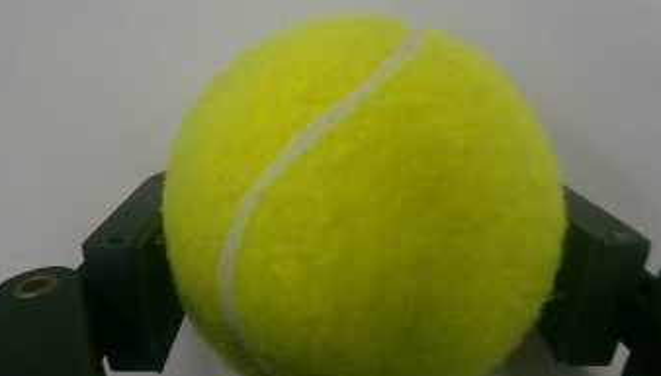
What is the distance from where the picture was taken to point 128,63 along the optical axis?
141 millimetres

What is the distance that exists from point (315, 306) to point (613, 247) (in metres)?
0.052

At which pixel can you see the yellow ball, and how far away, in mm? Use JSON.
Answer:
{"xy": [360, 210], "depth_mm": 47}

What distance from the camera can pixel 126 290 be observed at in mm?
69

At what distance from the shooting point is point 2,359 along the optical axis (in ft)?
0.170

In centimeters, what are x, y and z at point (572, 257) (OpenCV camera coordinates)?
(4.2, 1.2, 7.6)

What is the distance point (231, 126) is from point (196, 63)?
0.093m

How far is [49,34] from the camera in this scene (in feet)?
0.496

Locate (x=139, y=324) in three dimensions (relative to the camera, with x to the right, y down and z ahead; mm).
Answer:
(-33, 23, 71)

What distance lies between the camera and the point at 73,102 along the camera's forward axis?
139mm

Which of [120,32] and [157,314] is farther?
[120,32]

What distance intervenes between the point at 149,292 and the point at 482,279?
0.054 meters

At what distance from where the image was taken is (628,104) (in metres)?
0.110

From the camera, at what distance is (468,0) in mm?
127

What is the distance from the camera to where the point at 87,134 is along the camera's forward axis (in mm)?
135

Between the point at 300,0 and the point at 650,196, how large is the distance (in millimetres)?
111

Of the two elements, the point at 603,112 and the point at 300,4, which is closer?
the point at 603,112

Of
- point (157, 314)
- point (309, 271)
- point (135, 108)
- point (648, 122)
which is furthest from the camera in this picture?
point (135, 108)
